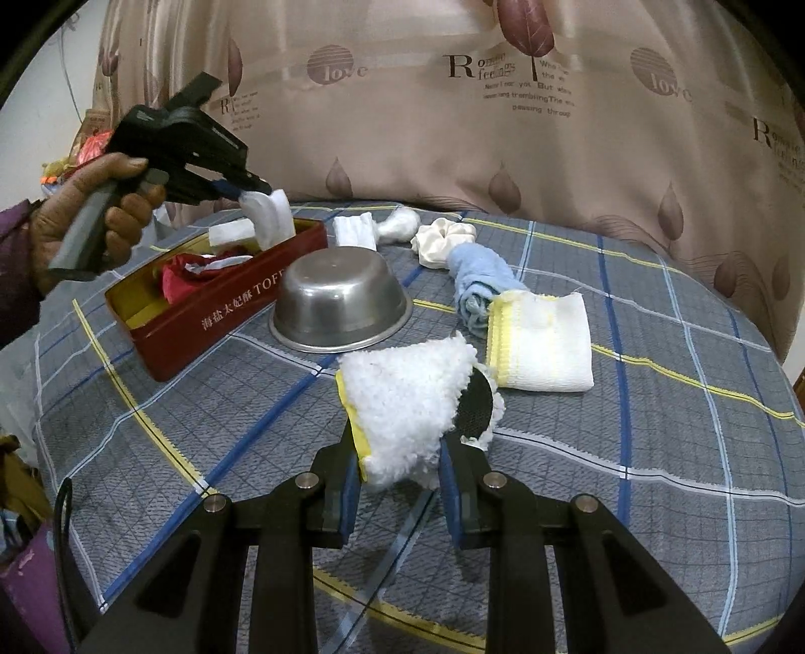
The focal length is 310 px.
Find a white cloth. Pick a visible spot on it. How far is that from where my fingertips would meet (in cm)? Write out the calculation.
Where the fingertips would meet: at (403, 427), depth ≈ 12.9 cm
White cloth: at (357, 229), depth ≈ 31.7 cm
Ahead = object depth − fingertip depth = 31.7 − 12.9 = 18.8 cm
Right of the fingertips ≈ -4.7 cm
Down from the fingertips ≈ -15.8 cm
Total distance = √(ahead² + right² + down²) = √(18.8² + (-4.7)² + (-15.8)²) = 25.0 cm
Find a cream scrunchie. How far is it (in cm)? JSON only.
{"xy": [438, 239], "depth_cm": 32.2}
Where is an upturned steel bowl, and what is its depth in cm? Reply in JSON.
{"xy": [342, 302], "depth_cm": 22.2}
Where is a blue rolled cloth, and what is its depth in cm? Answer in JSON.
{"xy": [478, 277], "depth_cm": 22.4}
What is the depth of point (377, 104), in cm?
40.5
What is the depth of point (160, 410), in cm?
17.0
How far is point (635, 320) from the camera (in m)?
0.25
